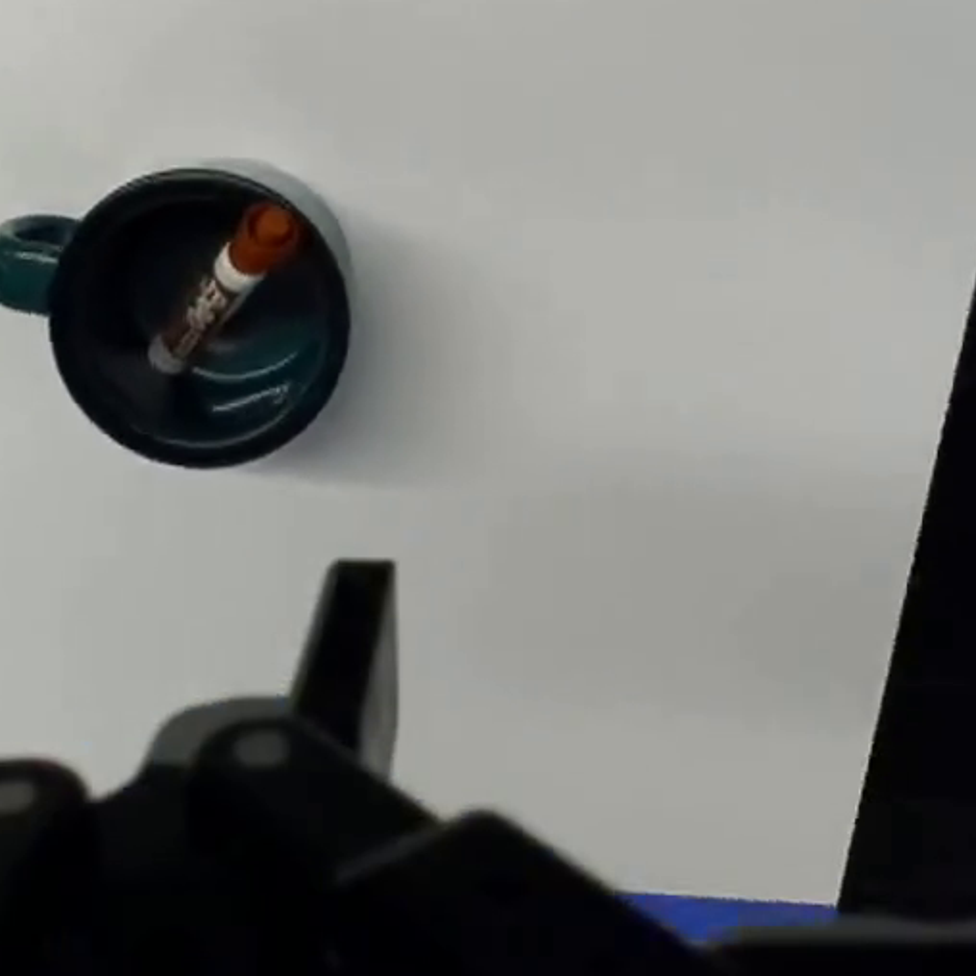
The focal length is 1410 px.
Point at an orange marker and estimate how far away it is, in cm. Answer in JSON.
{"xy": [218, 304], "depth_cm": 50.2}
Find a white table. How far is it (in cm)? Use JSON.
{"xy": [646, 200], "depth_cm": 57.6}
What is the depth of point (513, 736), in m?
0.645
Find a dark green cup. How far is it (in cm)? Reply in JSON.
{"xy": [266, 377], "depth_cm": 55.8}
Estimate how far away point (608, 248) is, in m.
0.580
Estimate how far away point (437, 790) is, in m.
0.651
